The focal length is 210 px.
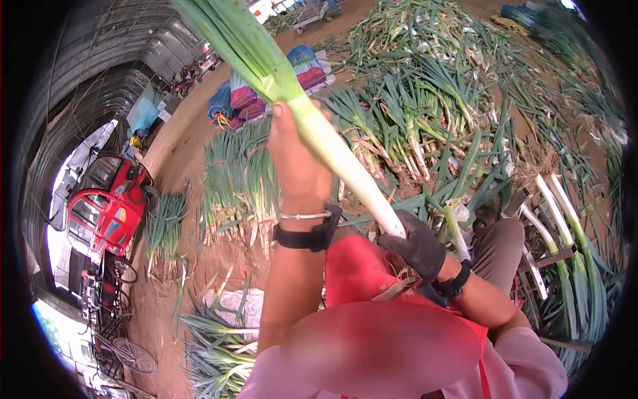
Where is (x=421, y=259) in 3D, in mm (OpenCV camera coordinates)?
(146, 101, 275)

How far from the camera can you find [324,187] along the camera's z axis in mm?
250

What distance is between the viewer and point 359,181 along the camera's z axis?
0.832 feet

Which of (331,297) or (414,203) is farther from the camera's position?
(414,203)

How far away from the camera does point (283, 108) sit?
0.187 metres

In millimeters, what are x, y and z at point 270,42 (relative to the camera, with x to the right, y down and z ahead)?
(-49, -135, 143)

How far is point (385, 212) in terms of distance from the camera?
282 millimetres

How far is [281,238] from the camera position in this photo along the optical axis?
243mm

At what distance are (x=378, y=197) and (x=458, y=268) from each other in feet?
0.600

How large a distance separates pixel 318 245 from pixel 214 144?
4.786ft

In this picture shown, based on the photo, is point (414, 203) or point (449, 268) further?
point (414, 203)

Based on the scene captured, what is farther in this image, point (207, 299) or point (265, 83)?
point (207, 299)

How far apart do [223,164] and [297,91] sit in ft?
4.214

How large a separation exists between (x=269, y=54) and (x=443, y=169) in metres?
0.912

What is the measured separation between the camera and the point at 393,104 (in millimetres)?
981

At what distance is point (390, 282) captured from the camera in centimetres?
41.7

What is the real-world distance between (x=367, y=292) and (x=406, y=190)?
577 mm

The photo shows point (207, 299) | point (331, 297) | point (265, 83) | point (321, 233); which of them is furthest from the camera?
point (207, 299)

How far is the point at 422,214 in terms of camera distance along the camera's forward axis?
725 mm

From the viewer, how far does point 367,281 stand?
0.413 m

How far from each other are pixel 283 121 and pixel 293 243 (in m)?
0.142

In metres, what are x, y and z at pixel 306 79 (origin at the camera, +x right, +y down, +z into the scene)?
(-0.176, -1.043, 1.676)

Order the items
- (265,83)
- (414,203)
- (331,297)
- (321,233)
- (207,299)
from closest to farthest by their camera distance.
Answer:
(265,83), (321,233), (331,297), (414,203), (207,299)
